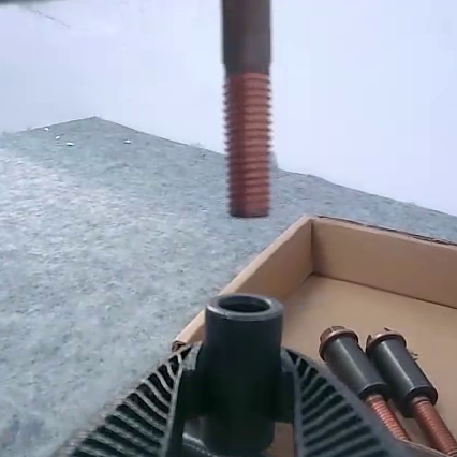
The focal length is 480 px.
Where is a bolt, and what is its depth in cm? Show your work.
Position in the image: (413, 392)
Edge pixels: (398, 409), (433, 387)
Span in the image = sqrt((433 - 398)**2 + (409 - 387)**2) = 41 px
True span ~ 1.9 cm
Distance from the camera = focal length * true span / span in the image = 480 * 1.9 / 41 = 22.2 cm
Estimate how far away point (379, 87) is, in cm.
46.8
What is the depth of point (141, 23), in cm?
60.1
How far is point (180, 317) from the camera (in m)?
0.30
